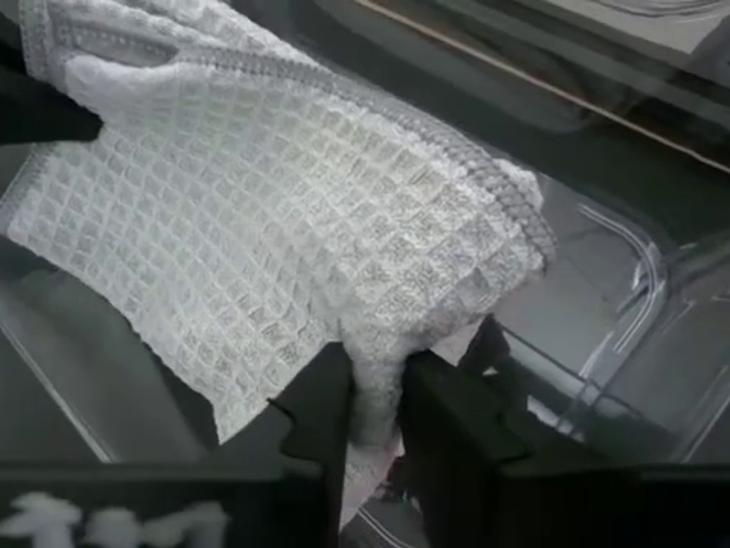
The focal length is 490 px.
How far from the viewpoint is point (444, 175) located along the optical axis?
0.105 m

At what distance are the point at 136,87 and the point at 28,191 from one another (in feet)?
0.223

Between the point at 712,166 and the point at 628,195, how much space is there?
2.8 cm

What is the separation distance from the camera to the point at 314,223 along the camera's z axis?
11.7cm

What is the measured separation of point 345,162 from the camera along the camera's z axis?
0.115 meters

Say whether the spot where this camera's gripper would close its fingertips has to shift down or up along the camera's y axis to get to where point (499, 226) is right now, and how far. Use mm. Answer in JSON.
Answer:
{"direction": "up", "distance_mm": 29}

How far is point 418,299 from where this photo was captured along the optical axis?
10.1 cm

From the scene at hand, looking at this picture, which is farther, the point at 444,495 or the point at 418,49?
the point at 418,49

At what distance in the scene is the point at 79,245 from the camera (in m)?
0.160

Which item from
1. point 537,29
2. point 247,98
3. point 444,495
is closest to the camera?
point 444,495

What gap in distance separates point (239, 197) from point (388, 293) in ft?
0.183

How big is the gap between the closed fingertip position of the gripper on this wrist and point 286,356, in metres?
0.026

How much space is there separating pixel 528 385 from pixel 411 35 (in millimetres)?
155

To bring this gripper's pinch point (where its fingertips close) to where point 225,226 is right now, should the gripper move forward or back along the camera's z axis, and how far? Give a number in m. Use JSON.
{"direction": "forward", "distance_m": 0.028}

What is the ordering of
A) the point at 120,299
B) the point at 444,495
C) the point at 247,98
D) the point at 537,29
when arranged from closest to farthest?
1. the point at 444,495
2. the point at 247,98
3. the point at 120,299
4. the point at 537,29

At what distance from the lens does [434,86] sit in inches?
8.35

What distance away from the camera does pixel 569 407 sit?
0.172 m

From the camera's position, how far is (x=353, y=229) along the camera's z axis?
4.37 inches

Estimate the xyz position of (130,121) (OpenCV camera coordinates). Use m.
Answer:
(-0.069, -0.045, 0.139)

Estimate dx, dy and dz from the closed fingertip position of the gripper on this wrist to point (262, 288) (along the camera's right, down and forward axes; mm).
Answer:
(-28, -15, 20)

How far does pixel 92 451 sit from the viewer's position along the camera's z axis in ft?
0.663

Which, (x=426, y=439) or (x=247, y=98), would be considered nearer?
(x=426, y=439)

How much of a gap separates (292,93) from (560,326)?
0.122 meters

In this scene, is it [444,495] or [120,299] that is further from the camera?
[120,299]

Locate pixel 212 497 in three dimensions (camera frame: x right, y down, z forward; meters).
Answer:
(-0.011, 0.016, 0.034)

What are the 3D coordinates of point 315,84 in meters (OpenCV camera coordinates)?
(-0.012, -0.045, 0.116)

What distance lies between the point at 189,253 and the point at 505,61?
0.150 meters
